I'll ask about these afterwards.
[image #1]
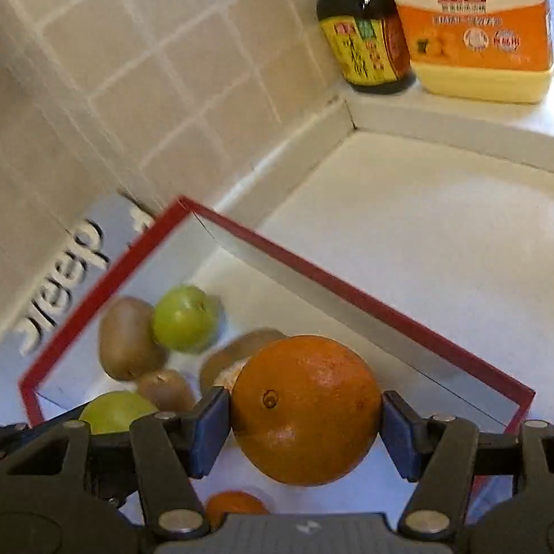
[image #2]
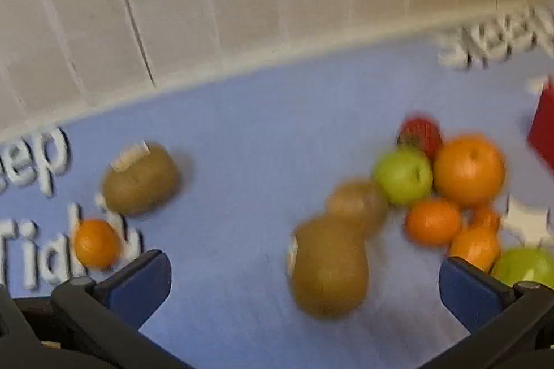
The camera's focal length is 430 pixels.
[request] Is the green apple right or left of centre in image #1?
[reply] left
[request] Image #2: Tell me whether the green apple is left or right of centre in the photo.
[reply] right
